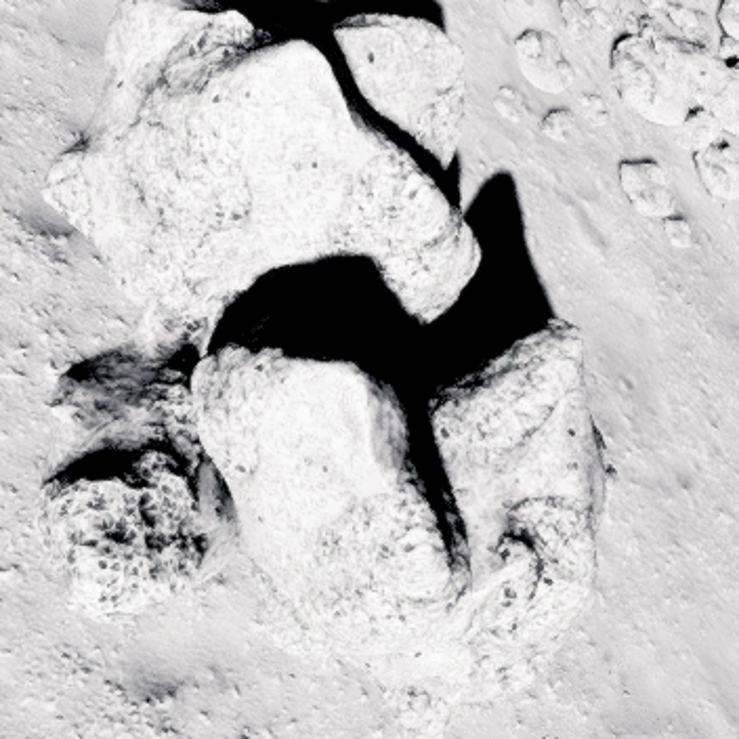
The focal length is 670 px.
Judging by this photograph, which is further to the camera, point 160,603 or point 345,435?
point 160,603

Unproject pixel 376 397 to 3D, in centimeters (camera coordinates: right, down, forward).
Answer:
(3, 21, 436)

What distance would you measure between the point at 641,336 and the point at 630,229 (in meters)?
1.68

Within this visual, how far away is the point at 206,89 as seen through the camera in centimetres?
529

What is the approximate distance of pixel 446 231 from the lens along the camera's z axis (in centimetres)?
589

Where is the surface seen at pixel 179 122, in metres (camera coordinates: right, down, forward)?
(-1.49, -1.84, 5.49)

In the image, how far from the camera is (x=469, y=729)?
614 centimetres

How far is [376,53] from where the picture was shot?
600 centimetres

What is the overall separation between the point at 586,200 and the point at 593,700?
6655mm

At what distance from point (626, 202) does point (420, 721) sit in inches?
314

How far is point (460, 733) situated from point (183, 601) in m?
3.02

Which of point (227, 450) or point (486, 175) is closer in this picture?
point (227, 450)

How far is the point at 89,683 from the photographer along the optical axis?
472cm

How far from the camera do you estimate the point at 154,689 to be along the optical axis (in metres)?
4.93

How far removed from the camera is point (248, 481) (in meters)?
5.12

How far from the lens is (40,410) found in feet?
17.9

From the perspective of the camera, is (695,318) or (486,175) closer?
(486,175)

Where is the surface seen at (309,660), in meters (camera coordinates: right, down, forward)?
(-0.54, 2.61, 5.64)

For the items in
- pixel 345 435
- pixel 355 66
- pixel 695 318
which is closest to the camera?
pixel 345 435

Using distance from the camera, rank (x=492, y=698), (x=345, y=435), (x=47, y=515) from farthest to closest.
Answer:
(x=492, y=698)
(x=47, y=515)
(x=345, y=435)

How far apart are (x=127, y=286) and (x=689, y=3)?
11782 millimetres

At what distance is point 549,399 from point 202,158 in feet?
10.6

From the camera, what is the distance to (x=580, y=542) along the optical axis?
16.8 ft
